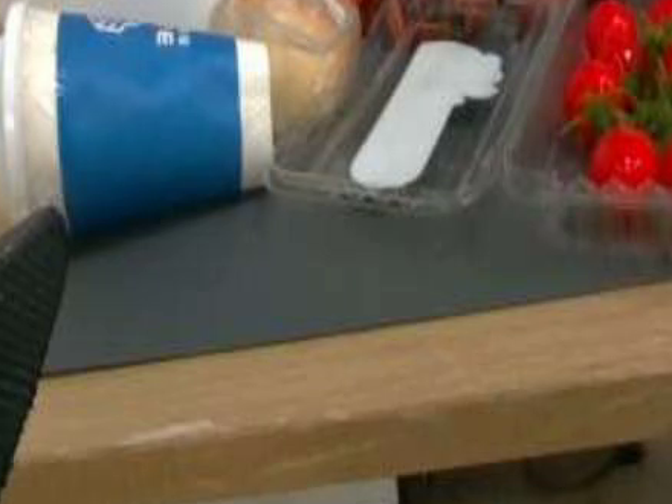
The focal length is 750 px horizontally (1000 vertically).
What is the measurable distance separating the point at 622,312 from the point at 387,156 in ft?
0.378

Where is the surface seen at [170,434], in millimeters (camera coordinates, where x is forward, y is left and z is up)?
(239, 52, -43)

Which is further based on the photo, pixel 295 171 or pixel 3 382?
pixel 295 171

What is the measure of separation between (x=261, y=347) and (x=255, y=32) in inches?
5.68

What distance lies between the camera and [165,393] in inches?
9.96

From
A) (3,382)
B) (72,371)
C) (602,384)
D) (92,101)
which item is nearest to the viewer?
(3,382)

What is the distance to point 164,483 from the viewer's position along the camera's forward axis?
24.3 cm

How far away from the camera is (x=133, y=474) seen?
9.49 inches

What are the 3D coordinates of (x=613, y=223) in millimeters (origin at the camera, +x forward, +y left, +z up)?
(258, -94, 8)

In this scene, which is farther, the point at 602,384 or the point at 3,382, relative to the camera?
the point at 602,384

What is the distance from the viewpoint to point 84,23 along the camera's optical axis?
31.0 centimetres

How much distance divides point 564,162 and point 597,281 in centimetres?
6.0

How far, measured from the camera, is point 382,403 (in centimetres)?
23.6

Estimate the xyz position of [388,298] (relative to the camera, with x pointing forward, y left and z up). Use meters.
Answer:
(0.273, -0.019, -0.012)

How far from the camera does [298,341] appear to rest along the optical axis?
0.264m

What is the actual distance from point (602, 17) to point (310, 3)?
0.148 m

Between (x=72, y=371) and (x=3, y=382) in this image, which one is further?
(x=72, y=371)

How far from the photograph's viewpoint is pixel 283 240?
1.016ft

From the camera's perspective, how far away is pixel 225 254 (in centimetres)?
30.8

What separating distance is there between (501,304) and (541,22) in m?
0.193

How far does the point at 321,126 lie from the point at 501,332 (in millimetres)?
141

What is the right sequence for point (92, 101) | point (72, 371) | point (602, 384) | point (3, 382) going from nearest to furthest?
point (3, 382) < point (602, 384) < point (72, 371) < point (92, 101)

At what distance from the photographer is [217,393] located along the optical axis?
9.83 inches
